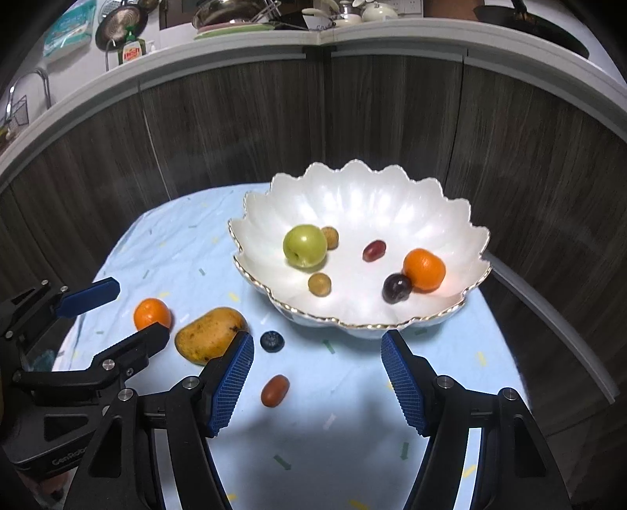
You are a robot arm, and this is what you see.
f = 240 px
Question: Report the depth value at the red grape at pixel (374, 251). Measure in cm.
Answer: 27.1

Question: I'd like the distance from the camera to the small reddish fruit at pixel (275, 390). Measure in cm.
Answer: 17.4

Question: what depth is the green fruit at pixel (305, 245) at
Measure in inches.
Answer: 9.7

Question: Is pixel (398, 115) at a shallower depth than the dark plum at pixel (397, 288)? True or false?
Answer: False

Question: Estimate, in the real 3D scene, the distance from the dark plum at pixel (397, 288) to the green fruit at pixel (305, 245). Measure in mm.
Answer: 102

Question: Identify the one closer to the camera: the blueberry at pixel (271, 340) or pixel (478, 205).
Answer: blueberry at pixel (271, 340)

